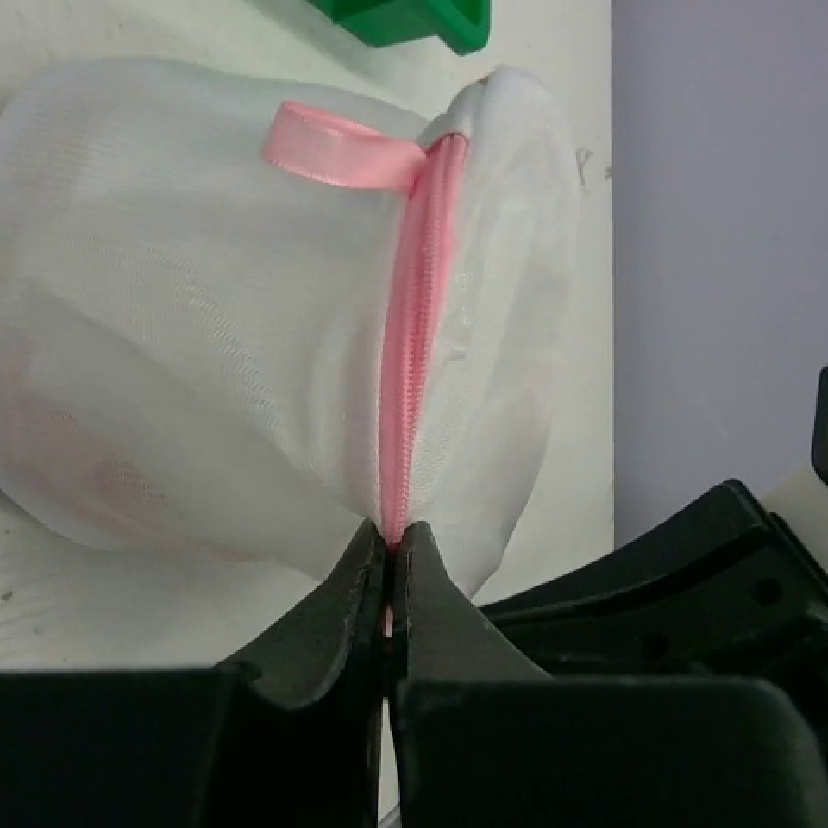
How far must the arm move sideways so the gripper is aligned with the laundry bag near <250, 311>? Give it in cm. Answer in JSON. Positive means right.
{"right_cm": -3.5}

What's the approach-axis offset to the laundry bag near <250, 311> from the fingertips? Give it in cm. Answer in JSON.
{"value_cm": 3.9}

